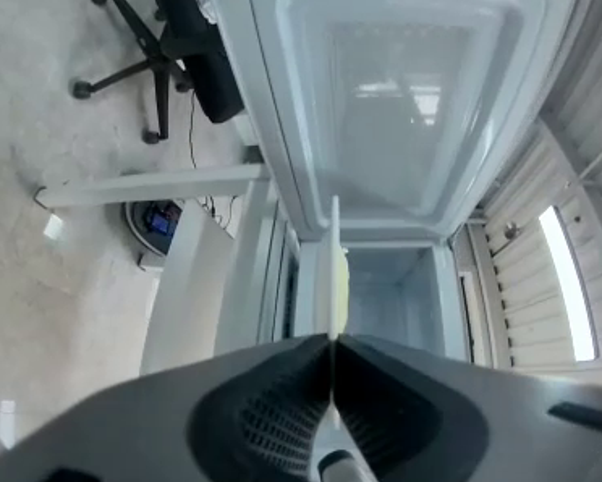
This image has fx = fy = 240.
the surface at [377, 169] distance to camera = 24 cm
the surface at [440, 193] z-depth = 24 cm
the surface at [224, 4] depth (from camera) = 12 cm
nearest to cam (the surface at [499, 38]|the surface at [204, 130]) = the surface at [499, 38]
